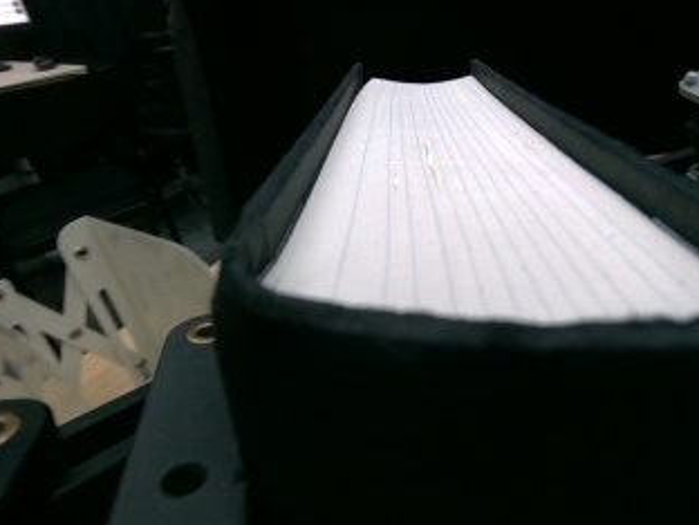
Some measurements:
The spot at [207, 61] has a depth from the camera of 1.31 m.
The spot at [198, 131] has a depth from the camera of 1.45 m.
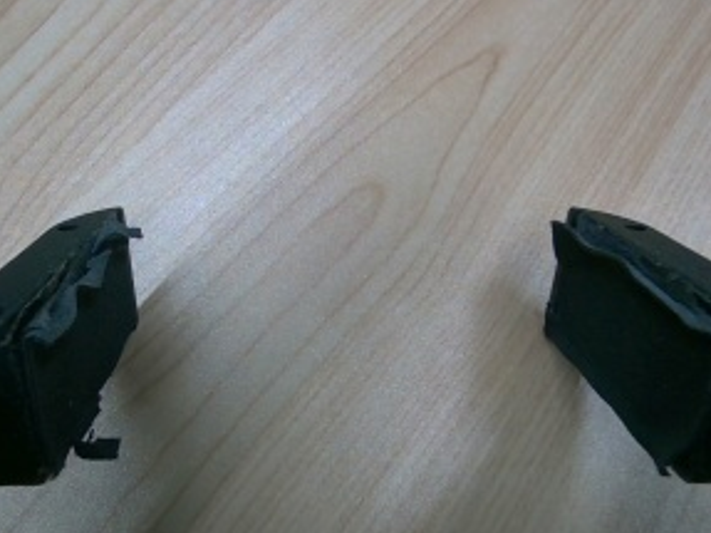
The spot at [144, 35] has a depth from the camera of 0.12 m.
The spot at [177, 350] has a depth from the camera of 0.10 m.
